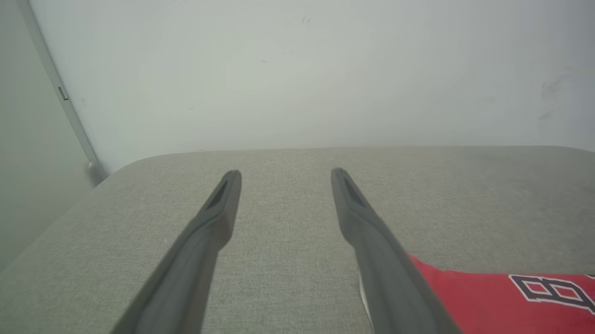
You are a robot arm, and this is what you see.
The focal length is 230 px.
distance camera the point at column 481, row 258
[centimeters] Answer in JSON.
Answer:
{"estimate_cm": 23.7}
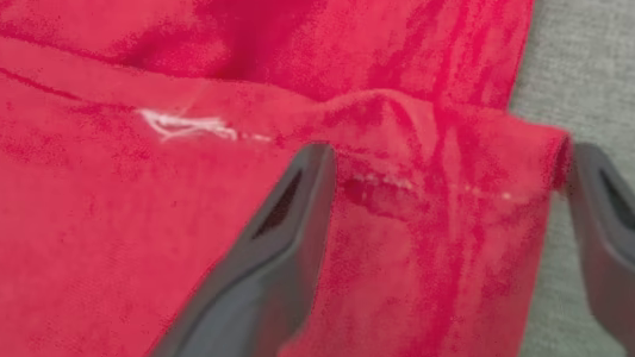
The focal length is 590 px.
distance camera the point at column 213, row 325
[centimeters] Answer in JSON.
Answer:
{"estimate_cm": 7.7}
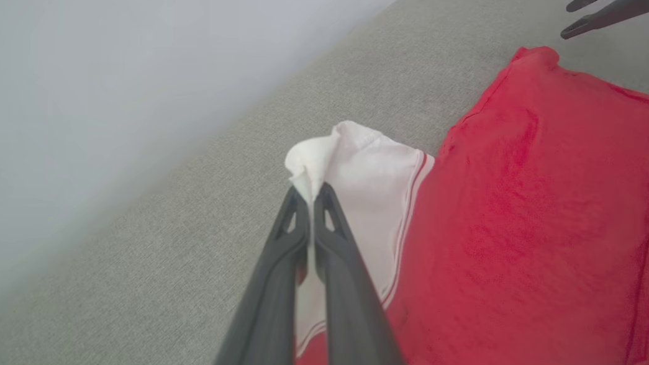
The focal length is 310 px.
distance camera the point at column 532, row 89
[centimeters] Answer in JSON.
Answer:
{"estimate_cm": 32.0}
